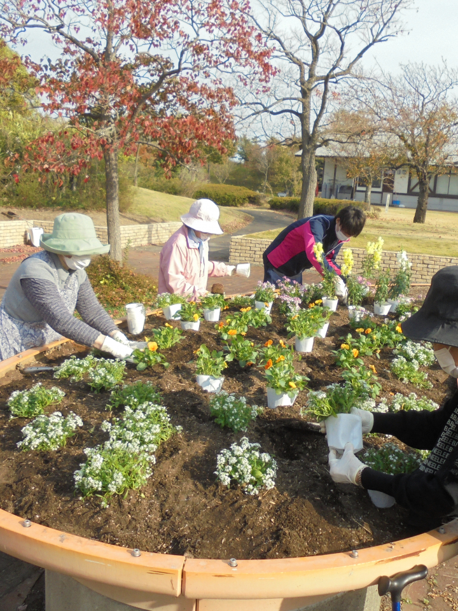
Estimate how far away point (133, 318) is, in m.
3.773
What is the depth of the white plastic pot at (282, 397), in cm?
285.9
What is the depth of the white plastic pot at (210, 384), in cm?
302.7
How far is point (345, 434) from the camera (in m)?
2.264
